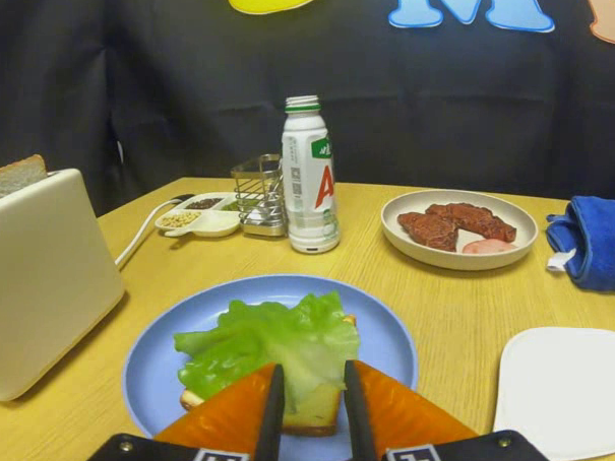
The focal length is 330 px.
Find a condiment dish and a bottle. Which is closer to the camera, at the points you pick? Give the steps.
Condiment dish: pixel (198, 216), depth: about 51.0 cm
Bottle: pixel (309, 177), depth: about 37.3 cm
Comparison: 37.3 < 51.0
Answer: bottle
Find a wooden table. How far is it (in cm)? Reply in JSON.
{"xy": [443, 304], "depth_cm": 29.0}
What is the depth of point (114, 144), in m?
0.920
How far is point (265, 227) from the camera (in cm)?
45.6
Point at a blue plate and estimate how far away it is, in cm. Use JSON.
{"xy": [148, 365], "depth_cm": 20.2}
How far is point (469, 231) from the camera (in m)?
0.411
